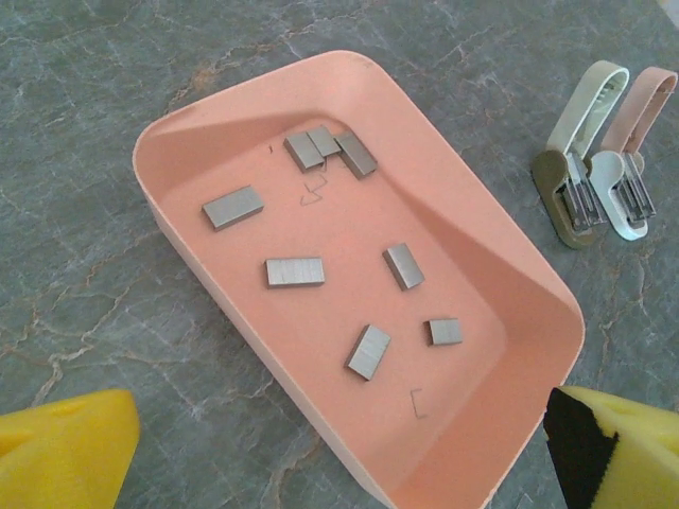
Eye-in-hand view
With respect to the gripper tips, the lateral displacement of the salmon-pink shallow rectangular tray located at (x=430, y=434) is 4.2 cm right.
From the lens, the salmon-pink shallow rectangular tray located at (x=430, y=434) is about 19.2 cm away.
